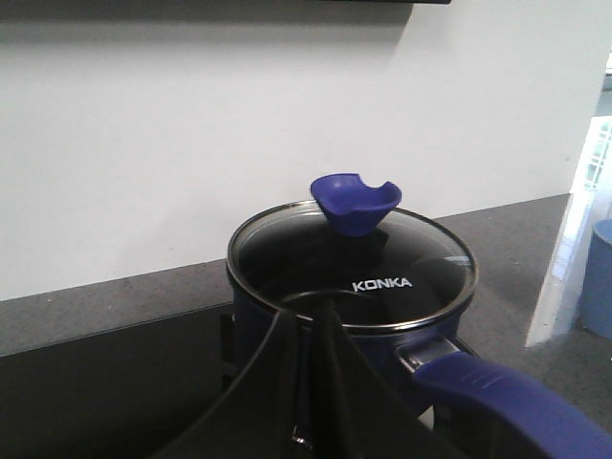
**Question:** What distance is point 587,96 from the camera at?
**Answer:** 76 cm.

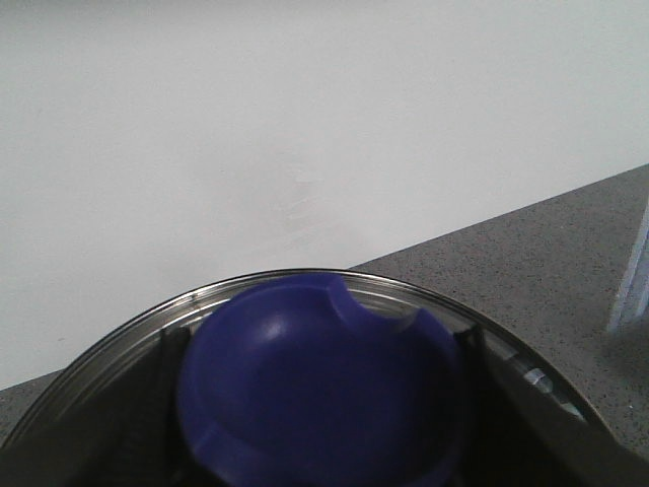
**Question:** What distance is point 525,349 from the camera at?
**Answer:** 18 cm.

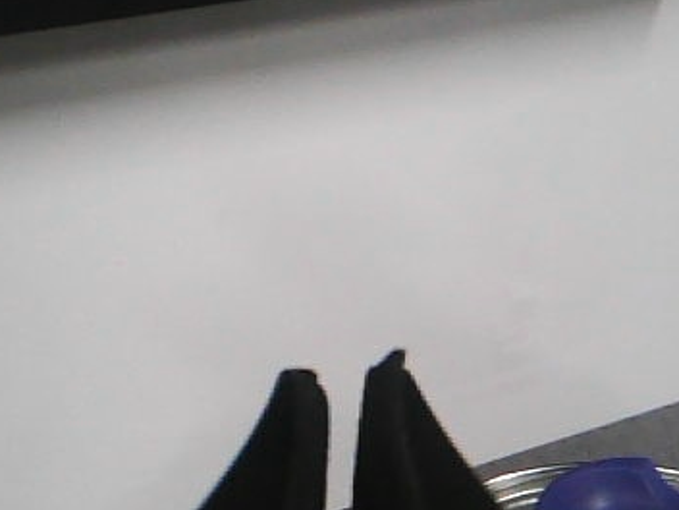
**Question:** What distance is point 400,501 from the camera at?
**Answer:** 8 cm.

